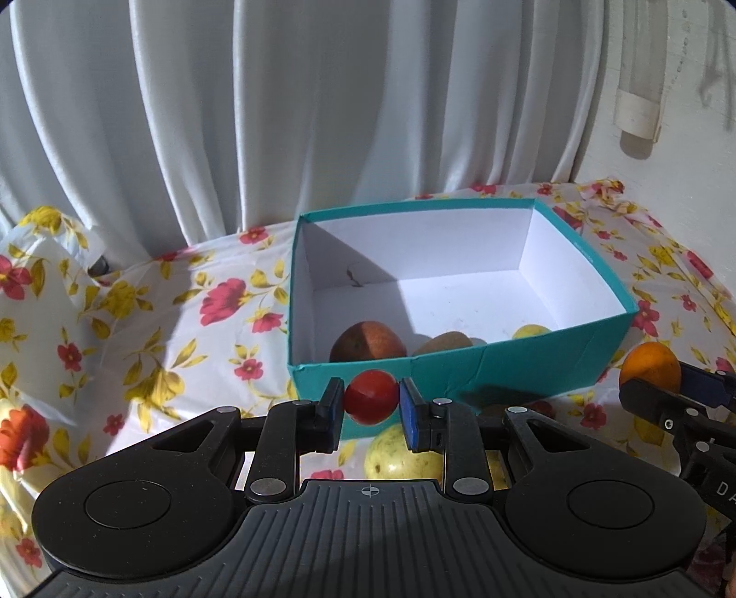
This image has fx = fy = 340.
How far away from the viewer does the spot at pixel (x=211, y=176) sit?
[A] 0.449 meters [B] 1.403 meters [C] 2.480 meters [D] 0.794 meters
[A]
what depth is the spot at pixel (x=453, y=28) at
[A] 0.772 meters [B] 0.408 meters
[B]
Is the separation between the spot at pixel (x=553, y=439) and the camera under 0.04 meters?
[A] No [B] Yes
[A]
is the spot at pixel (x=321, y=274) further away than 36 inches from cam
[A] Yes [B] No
[B]
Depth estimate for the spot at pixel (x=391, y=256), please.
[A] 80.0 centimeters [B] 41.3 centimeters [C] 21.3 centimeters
[B]
